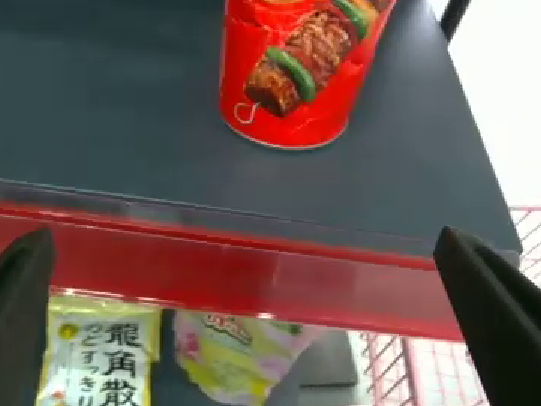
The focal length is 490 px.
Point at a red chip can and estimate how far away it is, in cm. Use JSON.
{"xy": [301, 35], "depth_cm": 19.8}
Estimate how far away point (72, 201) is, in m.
0.211
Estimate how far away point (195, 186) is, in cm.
21.9
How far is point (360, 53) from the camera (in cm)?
20.6
